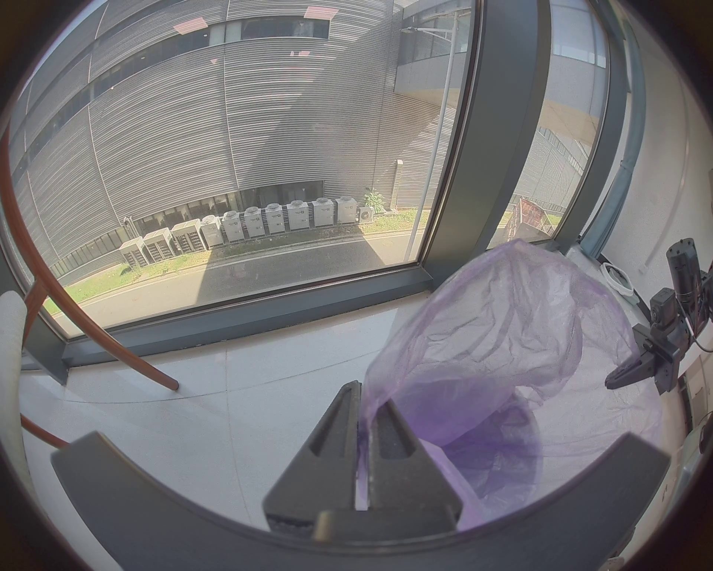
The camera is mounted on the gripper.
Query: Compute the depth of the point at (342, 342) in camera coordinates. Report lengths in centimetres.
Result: 50.1
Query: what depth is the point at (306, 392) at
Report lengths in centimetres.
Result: 39.1
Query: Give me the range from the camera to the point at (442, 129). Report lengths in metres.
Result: 0.387
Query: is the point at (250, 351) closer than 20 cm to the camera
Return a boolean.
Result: False
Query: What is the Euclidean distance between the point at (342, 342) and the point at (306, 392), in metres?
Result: 0.159
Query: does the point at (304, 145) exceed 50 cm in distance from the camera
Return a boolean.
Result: False
